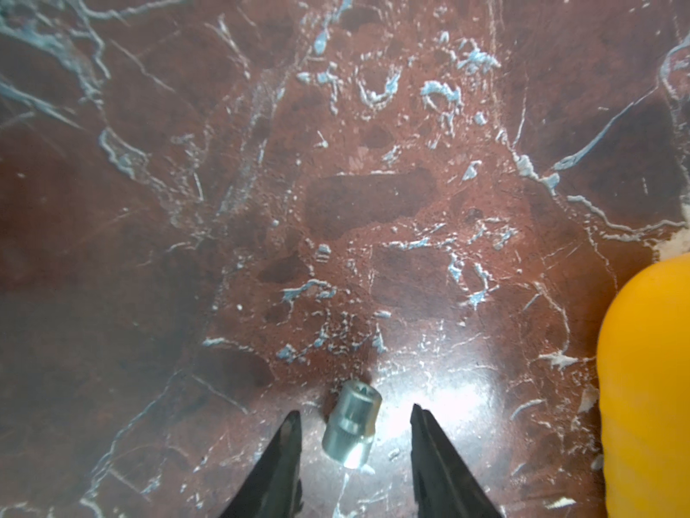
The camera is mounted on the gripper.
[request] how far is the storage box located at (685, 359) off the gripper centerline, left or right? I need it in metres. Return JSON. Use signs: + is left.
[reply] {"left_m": -0.103}
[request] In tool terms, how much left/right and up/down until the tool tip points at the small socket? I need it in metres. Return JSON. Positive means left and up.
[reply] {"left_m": 0.002, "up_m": -0.009}
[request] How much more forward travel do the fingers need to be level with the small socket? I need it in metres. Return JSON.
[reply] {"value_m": 0.006}
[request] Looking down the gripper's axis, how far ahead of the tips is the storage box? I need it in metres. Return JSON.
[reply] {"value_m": 0.006}
